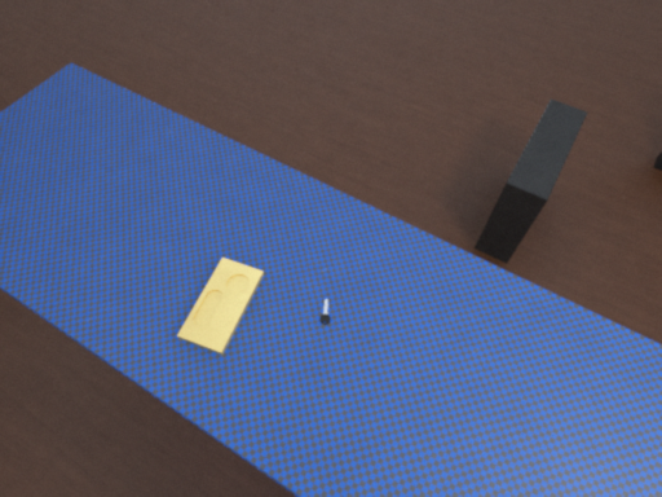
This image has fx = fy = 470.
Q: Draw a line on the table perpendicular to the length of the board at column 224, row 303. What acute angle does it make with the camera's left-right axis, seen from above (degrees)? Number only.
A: 20
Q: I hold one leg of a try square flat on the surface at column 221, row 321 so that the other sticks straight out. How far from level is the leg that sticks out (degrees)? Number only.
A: 89
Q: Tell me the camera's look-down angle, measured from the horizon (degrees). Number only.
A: 58
